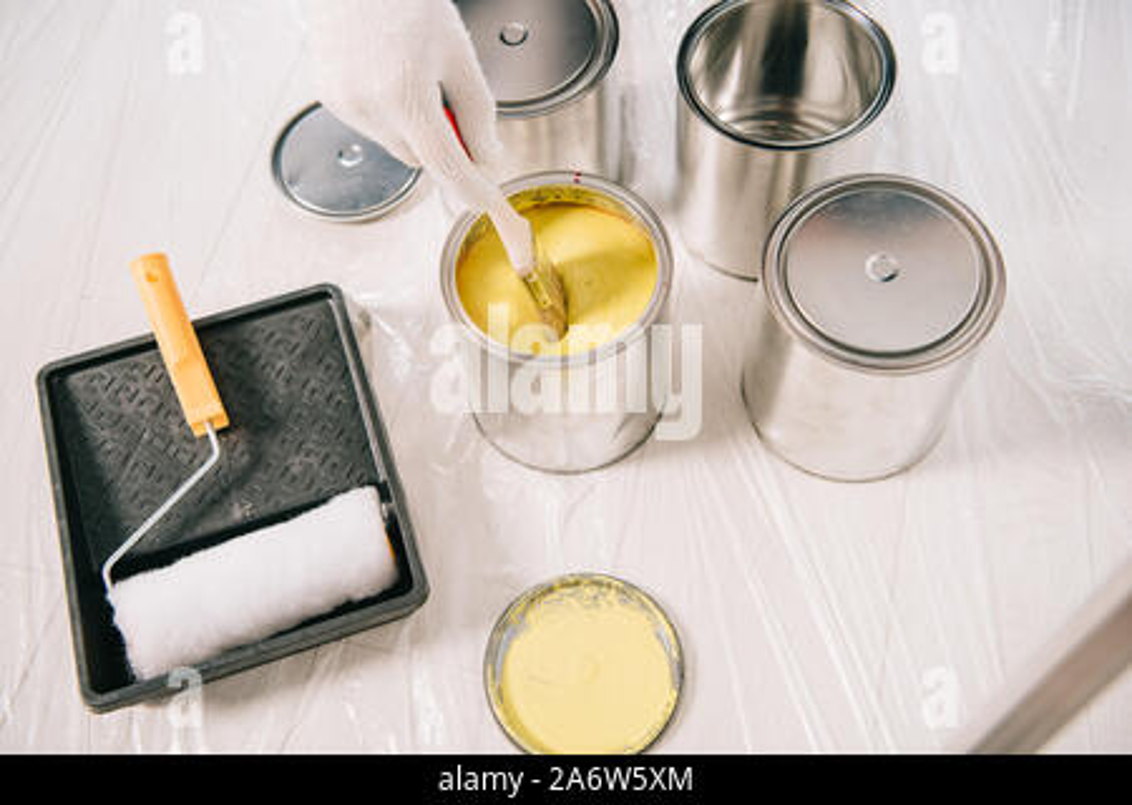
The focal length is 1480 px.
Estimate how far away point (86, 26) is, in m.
1.50
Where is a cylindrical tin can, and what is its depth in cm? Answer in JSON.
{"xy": [869, 325], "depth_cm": 107.8}
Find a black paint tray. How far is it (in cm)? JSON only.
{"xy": [240, 496], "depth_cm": 117.8}
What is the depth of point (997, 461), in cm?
121.8
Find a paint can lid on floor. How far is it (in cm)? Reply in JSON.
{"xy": [338, 169], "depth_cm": 136.4}
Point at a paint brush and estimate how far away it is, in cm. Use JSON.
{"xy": [527, 257], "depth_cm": 110.1}
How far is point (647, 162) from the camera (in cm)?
136.7
